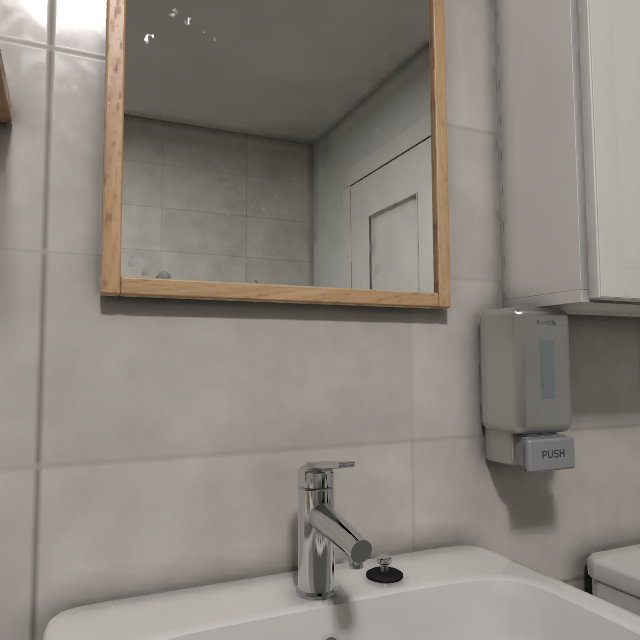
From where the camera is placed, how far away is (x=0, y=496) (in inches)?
25.40

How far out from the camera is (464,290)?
0.92 m

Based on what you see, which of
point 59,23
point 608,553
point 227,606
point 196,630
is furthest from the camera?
point 608,553

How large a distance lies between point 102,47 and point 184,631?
69.0 cm

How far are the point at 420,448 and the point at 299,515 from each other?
25.0 centimetres

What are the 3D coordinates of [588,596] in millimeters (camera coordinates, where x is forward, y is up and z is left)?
(684, -328, -318)

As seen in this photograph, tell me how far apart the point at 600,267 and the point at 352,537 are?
19.62 inches

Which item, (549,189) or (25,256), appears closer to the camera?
(25,256)

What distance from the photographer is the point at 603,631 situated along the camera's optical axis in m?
0.63

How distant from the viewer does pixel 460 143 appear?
0.94 m

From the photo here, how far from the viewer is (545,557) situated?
0.95m

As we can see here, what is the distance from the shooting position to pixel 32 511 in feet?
2.15

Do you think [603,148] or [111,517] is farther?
[603,148]

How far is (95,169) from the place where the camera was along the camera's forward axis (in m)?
0.71

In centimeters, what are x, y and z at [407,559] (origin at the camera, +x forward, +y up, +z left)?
(81.5, -33.8, -12.4)

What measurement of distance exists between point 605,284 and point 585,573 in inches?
20.52

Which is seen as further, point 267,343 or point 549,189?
point 549,189

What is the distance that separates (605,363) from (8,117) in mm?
997

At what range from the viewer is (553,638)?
68.9cm

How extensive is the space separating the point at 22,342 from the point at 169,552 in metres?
0.31

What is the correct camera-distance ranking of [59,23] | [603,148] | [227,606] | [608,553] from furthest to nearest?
[608,553]
[603,148]
[59,23]
[227,606]

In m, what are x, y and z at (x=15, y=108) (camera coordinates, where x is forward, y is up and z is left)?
(0.678, 0.249, 0.358)

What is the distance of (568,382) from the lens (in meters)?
0.88
